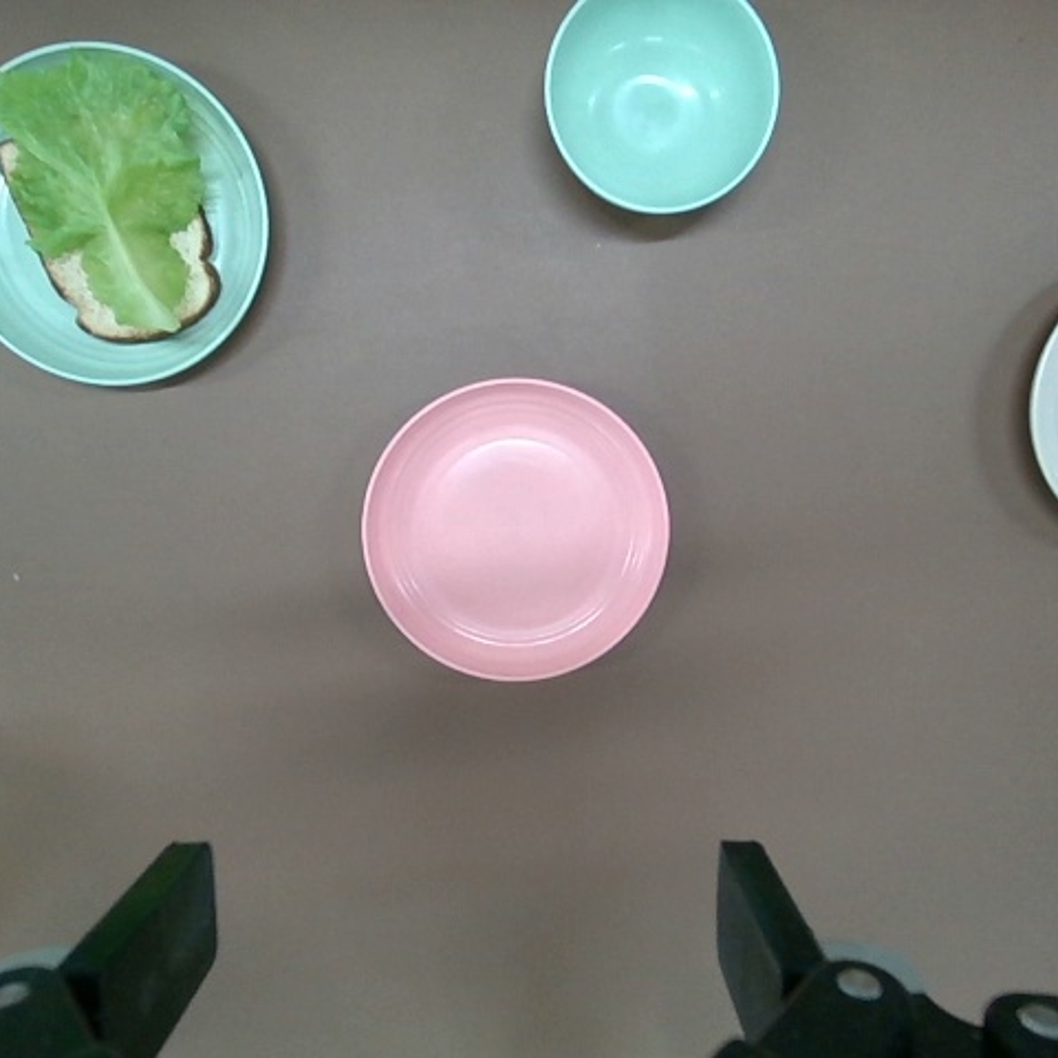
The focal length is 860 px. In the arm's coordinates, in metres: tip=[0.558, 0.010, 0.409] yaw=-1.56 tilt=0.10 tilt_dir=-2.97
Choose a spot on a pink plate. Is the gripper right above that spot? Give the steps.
Pink plate: pixel (516, 530)
Spot straight below the gripper: (497, 515)
Offset right in the image: about 0.013 m
Offset up in the image: about -0.009 m
Image right, in the arm's axes = (cos(yaw), sin(yaw)) = (cos(-1.56), sin(-1.56)) = (0.011, -1.000)
Image up, in the arm's axes = (-sin(yaw), cos(yaw)) = (1.000, 0.011)
Move = offset right * image right + offset up * image up = 0.013 * (0.011, -1.000) + (-0.009) * (1.000, 0.011) = (-0.009, -0.013) m
New position = tip + move = (0.558, 0.010) + (-0.009, -0.013) = (0.549, -0.003) m
Distance to move = sqrt((-0.009)^2 + (-0.013)^2) = 0.016 m
Lined up (within 0.02 m)? 0.016 < 0.02, so yes
